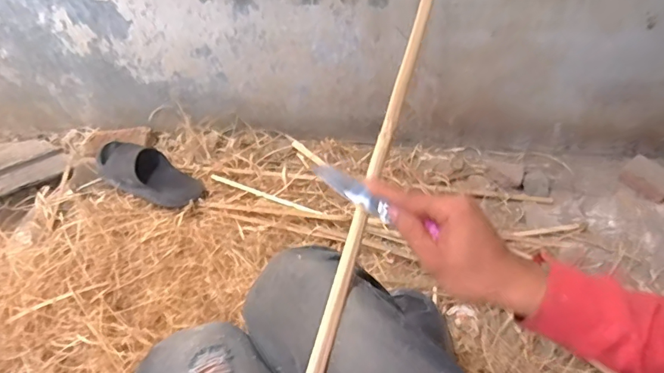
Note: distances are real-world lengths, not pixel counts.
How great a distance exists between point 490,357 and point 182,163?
0.828m

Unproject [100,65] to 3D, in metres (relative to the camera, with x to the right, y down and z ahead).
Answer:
(-0.565, -0.295, 1.160)

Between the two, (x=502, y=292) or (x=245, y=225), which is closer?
(x=502, y=292)

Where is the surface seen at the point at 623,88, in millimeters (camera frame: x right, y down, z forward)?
(606, -204, 987)

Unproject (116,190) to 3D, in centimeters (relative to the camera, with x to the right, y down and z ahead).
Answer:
(-50.0, 1.0, 110.2)

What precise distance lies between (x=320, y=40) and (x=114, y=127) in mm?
674

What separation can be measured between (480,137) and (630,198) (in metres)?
0.345

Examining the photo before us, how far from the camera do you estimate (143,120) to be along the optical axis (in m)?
1.278

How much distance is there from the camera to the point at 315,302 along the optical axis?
41.8cm

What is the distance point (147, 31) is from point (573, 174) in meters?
1.027

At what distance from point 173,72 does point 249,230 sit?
1.416 ft

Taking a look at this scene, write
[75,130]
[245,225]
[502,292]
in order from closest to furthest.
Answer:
[502,292], [245,225], [75,130]

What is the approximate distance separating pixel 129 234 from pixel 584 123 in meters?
1.038

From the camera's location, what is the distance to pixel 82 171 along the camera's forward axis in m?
1.170

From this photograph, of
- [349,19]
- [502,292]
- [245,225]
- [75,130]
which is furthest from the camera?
[75,130]

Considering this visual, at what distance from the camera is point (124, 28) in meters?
1.064

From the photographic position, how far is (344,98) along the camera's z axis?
1.112 metres

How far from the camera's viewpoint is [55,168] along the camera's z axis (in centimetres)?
124.2

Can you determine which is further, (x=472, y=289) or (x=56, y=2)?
(x=56, y=2)

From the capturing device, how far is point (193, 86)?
116.7 centimetres

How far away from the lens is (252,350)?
446 mm

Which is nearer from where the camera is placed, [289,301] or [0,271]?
[289,301]

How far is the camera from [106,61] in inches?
45.13
